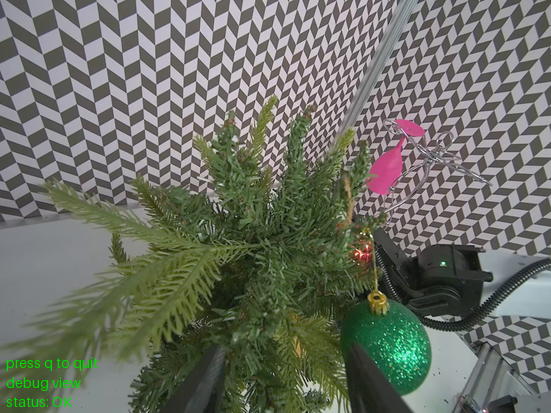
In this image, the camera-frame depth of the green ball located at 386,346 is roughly 5.7 in.
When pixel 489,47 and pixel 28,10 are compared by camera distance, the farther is pixel 489,47.
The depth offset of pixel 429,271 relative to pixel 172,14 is -4.3 in.
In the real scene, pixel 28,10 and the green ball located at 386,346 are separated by 20.8 in, point to point.
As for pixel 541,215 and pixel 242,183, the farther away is pixel 541,215.
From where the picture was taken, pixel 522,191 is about 21.1 in away.
